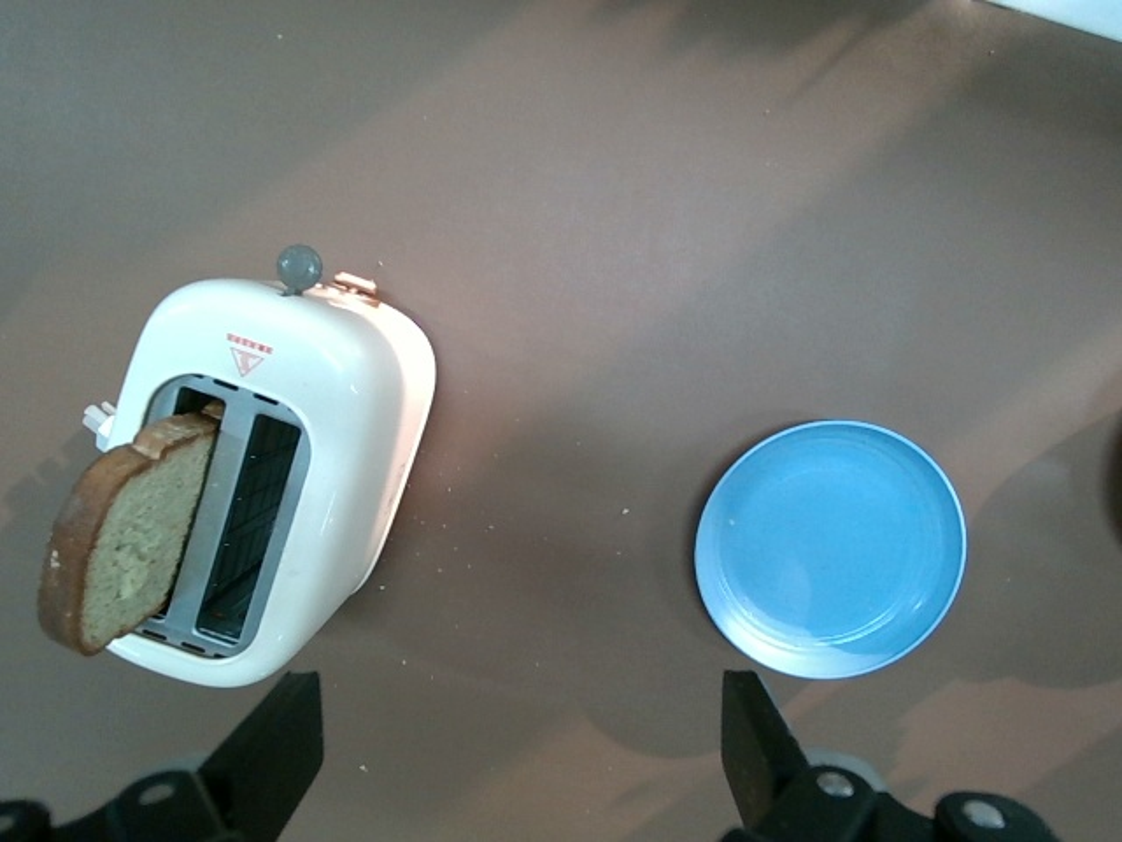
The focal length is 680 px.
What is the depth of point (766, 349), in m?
0.504
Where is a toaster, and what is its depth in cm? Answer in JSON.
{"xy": [321, 372], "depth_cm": 34.5}
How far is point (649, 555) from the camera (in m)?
0.529
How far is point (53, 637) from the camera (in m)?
0.302
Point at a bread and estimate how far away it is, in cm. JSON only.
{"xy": [123, 527], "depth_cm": 30.5}
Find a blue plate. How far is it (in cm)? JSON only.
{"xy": [831, 534], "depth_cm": 51.9}
